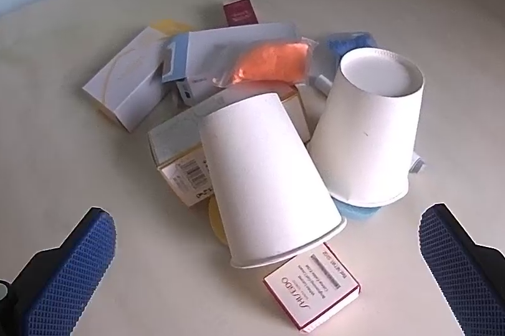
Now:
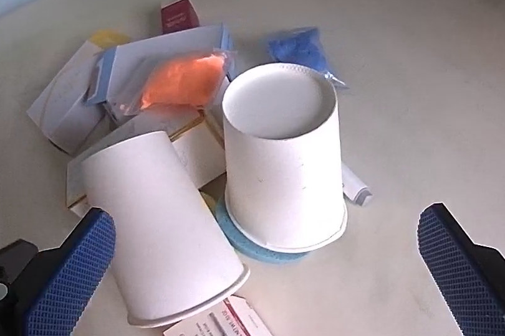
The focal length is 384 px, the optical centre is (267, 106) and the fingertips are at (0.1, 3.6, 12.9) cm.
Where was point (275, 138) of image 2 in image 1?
[390, 96]
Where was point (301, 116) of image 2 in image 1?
[401, 84]
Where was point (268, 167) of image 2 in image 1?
[376, 122]
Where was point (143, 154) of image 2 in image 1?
[261, 112]
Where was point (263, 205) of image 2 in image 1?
[356, 160]
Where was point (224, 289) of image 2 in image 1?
[325, 232]
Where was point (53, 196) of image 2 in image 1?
[114, 169]
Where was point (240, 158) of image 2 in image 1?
[352, 116]
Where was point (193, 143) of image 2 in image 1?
[290, 111]
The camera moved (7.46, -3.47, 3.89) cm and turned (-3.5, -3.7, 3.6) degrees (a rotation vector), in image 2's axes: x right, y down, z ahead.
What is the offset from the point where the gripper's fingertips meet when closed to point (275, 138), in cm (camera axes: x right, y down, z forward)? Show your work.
In image 1: (390, 96)
Lens distortion: small
Corrected for the turn = (390, 96) rotated by (3.5, 3.7, -3.6) degrees = (417, 63)
Parallax in x = 417 - 275 = 142 px
Pixels from centre = 417 - 267 = 150 px
Depth = (focal length * move right - pixels from centre * move ahead) / parallax = (384 * 7.46 - 150 * 3.89) / 142 = (2864.64 - 583.5) / 142 = 2281.14 / 142 = 16.1 cm
Right of the camera = (x - centre x) * depth / focal length = (275 - 267) * 16.1 / 384 = 0.3 cm
Down from the camera = (y - centre y) * depth / focal length = (138 - 106) * 16.1 / 384 = 1.3 cm
Offset = (right, down, depth) - fingertips = (0.3, 1.3, 16.1) - (0.1, 3.6, 12.9) = (0.2, -2.3, 3.2) cm
Would the fingertips close on that exact spot? no
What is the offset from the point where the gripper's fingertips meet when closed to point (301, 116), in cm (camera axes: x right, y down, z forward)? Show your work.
In image 1: (401, 84)
Lens distortion: small
Corrected for the turn = (401, 84) rotated by (3.5, 3.7, -3.6) degrees = (428, 50)
Parallax in x = 428 - 301 = 127 px
Pixels from centre = 428 - 267 = 161 px
Depth = (focal length * move right - pixels from centre * move ahead) / parallax = (384 * 7.46 - 161 * 3.89) / 127 = (2864.64 - 626.29) / 127 = 2238.35 / 127 = 17.6 cm
Right of the camera = (x - centre x) * depth / focal length = (301 - 267) * 17.6 / 384 = 1.6 cm
Down from the camera = (y - centre y) * depth / focal length = (116 - 106) * 17.6 / 384 = 0.5 cm
Offset = (right, down, depth) - fingertips = (1.6, 0.5, 17.6) - (0.1, 3.6, 12.9) = (1.5, -3.1, 4.7) cm
Would the fingertips close on that exact spot? no
